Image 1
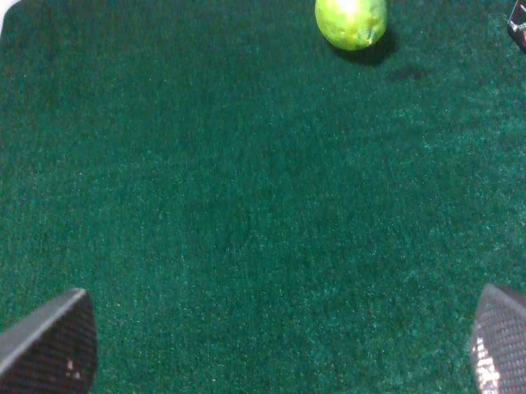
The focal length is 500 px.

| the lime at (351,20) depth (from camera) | 464 mm |
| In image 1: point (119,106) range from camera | 486 mm |
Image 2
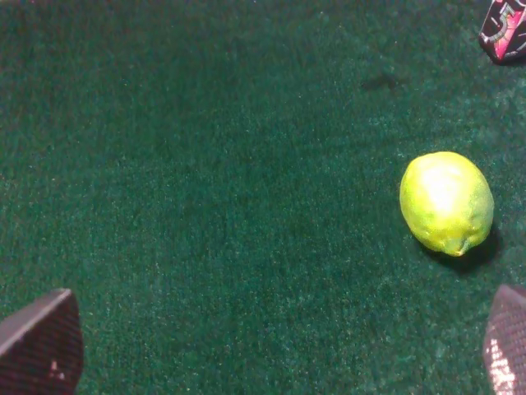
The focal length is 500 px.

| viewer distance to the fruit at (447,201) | 353 mm |
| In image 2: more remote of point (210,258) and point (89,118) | point (89,118) |
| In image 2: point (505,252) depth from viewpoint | 391 mm |
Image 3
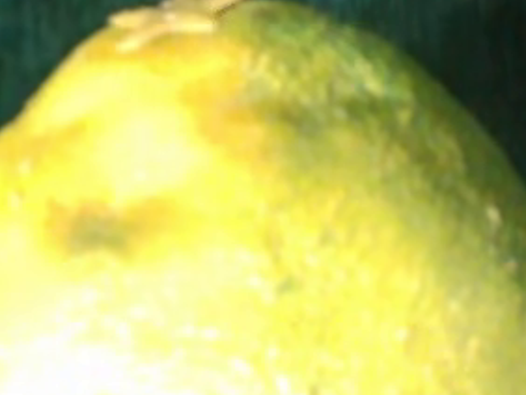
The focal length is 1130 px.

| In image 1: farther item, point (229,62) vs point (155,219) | point (229,62) |
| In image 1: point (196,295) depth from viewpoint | 376 mm |
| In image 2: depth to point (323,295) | 374 mm |
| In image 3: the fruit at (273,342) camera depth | 73 mm |
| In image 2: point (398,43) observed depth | 524 mm |
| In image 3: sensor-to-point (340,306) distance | 74 mm |
